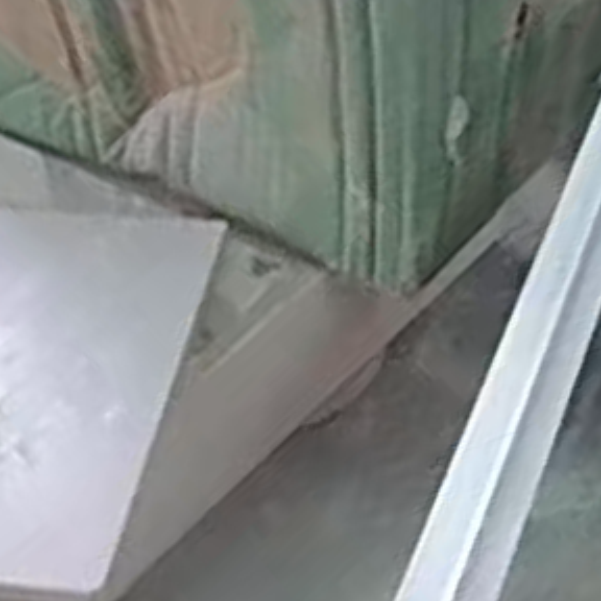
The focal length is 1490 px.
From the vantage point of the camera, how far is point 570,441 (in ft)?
1.748

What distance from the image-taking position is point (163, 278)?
0.501 meters

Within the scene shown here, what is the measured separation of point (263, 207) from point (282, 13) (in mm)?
85

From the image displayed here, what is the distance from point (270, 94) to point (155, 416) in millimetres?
109

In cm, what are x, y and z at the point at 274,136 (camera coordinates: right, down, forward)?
(-0.9, -5.4, 49.0)

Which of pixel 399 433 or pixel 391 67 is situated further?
pixel 399 433

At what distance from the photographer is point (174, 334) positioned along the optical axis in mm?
482

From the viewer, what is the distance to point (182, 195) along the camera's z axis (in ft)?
1.752

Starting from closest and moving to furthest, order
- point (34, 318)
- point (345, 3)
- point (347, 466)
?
point (345, 3), point (34, 318), point (347, 466)

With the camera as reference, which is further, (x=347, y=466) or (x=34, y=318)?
(x=347, y=466)

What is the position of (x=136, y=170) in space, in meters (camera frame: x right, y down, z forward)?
(-0.060, -0.048, 0.544)

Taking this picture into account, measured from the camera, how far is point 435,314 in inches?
23.22

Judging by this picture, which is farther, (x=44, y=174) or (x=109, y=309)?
(x=44, y=174)

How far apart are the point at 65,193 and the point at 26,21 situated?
0.063m

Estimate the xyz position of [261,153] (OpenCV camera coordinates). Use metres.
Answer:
(-0.013, -0.049, 0.499)

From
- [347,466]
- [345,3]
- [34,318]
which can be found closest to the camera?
[345,3]

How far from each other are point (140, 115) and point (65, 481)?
0.153 m

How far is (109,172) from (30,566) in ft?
0.578

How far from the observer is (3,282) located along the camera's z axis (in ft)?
1.652

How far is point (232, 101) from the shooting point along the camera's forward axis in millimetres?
495

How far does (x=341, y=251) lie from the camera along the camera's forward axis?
0.503 meters

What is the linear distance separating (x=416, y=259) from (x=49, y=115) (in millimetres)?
165

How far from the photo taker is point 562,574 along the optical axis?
49.4 centimetres
